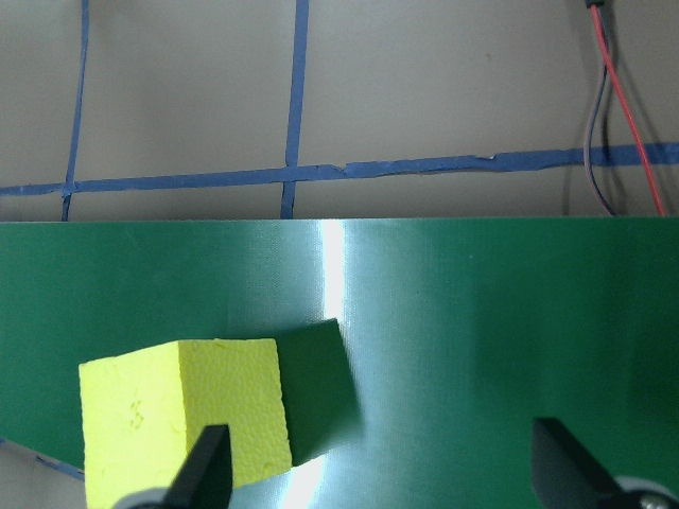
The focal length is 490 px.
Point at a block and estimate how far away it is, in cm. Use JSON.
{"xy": [186, 423], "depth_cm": 18.7}
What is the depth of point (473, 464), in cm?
18.4
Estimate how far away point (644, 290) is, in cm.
16.2
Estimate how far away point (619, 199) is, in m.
0.231
